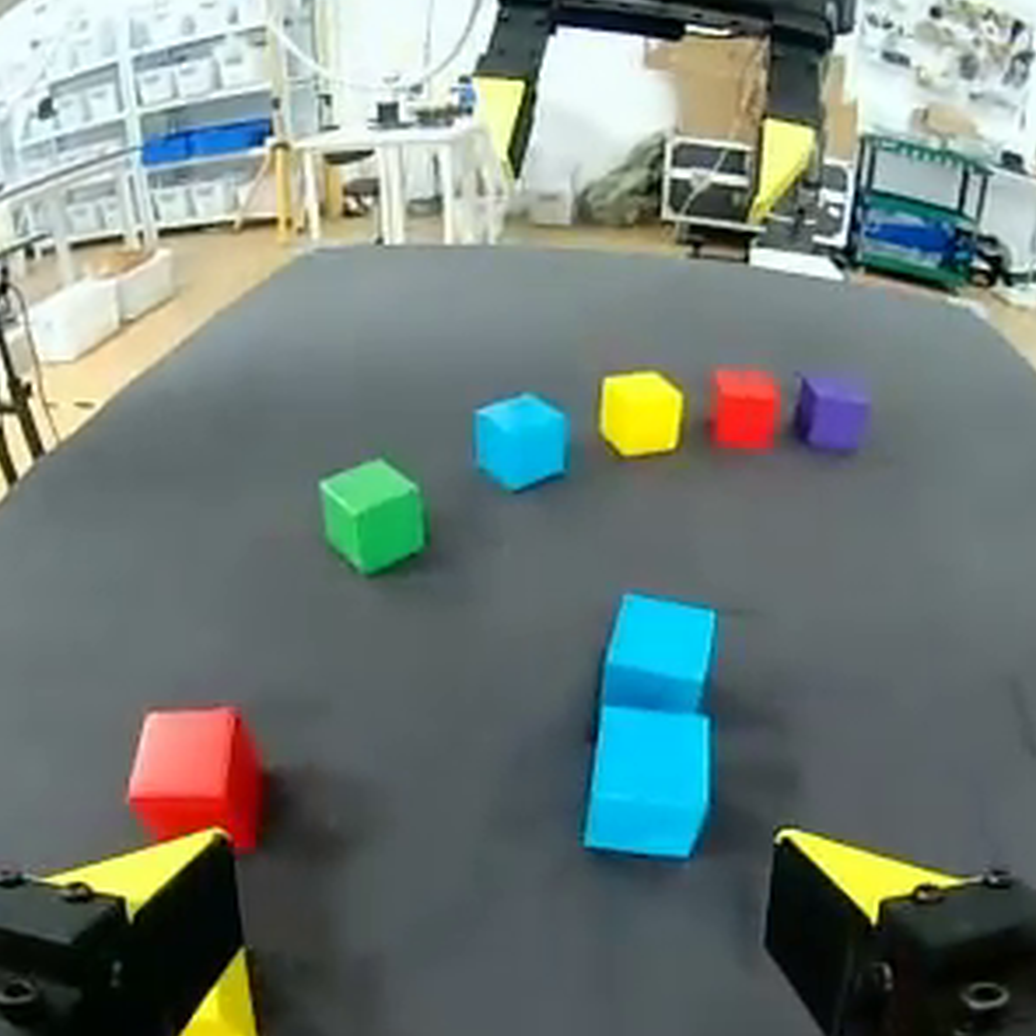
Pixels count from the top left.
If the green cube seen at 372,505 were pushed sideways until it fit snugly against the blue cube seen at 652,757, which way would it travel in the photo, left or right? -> right
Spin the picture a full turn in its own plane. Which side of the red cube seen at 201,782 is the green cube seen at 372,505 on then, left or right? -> right
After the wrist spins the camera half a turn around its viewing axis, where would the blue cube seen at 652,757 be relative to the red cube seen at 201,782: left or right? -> left
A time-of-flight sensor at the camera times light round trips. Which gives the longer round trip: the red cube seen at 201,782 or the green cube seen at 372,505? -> the green cube
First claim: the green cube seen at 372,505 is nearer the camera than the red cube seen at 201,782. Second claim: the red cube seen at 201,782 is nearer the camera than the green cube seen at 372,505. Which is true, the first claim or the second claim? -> the second claim
